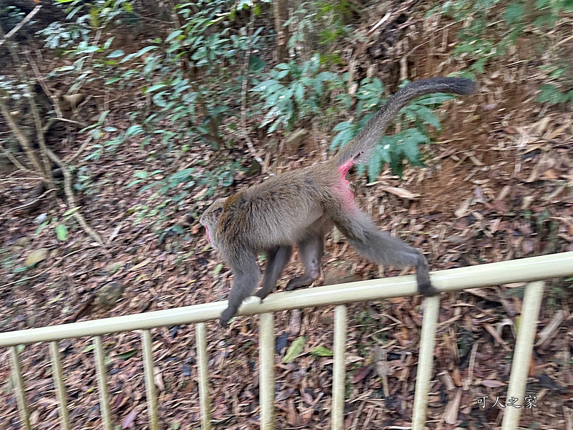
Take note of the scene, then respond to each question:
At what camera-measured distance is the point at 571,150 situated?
9.81ft

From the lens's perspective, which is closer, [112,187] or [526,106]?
[526,106]

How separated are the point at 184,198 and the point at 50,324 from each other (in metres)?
2.26

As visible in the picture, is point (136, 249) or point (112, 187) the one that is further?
point (112, 187)

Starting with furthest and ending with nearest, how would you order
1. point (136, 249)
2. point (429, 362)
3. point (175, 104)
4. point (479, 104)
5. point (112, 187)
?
point (112, 187), point (136, 249), point (175, 104), point (479, 104), point (429, 362)

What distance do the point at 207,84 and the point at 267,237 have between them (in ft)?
8.47

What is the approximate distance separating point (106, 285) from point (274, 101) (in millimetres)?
3373

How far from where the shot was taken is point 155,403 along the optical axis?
242 cm

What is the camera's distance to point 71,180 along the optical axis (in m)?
6.65

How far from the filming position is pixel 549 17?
235 cm

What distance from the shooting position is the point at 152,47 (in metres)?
3.91

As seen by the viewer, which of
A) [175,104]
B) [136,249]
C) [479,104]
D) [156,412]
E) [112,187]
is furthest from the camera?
[112,187]

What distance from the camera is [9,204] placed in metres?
6.67

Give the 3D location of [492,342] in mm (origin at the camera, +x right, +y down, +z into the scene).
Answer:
(1307, 807, 2635)

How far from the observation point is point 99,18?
18.0 ft

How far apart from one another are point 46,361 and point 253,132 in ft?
12.1

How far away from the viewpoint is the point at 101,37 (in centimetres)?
706

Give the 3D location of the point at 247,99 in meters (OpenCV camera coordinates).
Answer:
(-0.45, -1.34, 4.85)

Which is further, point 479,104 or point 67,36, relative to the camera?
point 67,36

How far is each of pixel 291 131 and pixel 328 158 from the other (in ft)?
3.60

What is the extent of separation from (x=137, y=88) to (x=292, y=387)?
5.82m

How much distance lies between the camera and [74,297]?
527 centimetres

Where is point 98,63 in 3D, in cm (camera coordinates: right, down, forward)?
(-217, -175, 481)
